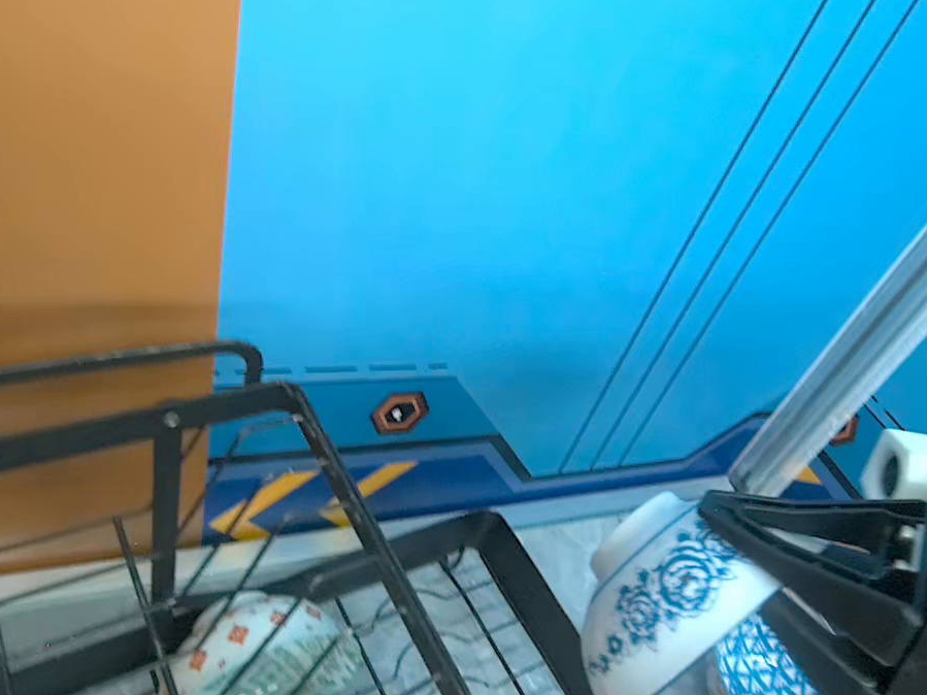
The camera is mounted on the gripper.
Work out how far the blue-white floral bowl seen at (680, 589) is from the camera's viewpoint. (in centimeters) 25.5
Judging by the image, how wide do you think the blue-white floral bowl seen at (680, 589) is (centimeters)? 7.1
